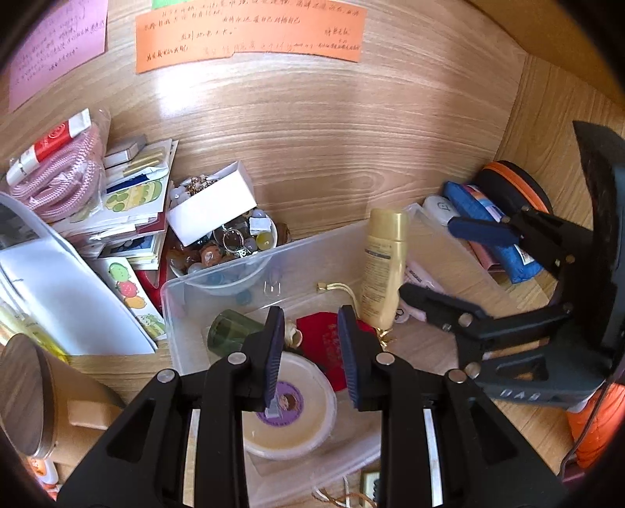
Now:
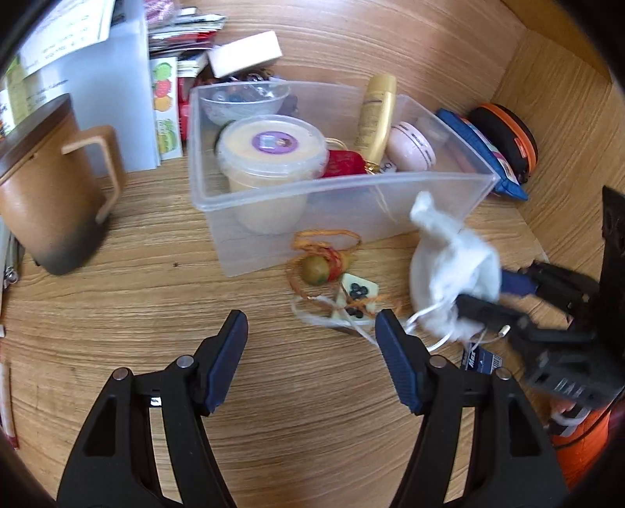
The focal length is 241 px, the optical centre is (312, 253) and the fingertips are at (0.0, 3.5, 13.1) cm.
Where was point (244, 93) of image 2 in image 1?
[223, 269]
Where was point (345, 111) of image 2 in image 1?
[346, 254]
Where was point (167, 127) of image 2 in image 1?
[152, 320]
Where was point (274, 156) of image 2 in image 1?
[281, 430]
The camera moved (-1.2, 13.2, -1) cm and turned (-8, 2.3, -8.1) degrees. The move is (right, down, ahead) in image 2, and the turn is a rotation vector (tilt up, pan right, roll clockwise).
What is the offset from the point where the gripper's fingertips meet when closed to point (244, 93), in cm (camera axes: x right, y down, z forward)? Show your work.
Match in image 1: (223, 269)
Lens distortion: too large to triangulate
Estimated depth ≈ 18.3 cm
Right of the camera ≈ -6.3 cm
Down from the camera ≈ -15.0 cm
From the fingertips = (right, down, depth) - fingertips = (-6.3, -15.0, 18.3) - (0.0, 3.5, 13.1) = (-6.3, -18.5, 5.2) cm
Between the fingers? no
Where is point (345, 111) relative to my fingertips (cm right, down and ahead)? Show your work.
Match in image 1: (346, 254)
Lens distortion: too large to triangulate
Estimated depth ≈ 23.7 cm
Right of the camera ≈ 3.8 cm
Down from the camera ≈ -16.0 cm
From the fingertips = (right, down, depth) - fingertips = (3.8, -16.0, 23.7) - (0.0, 3.5, 13.1) = (3.8, -19.5, 10.6) cm
Between the fingers? no
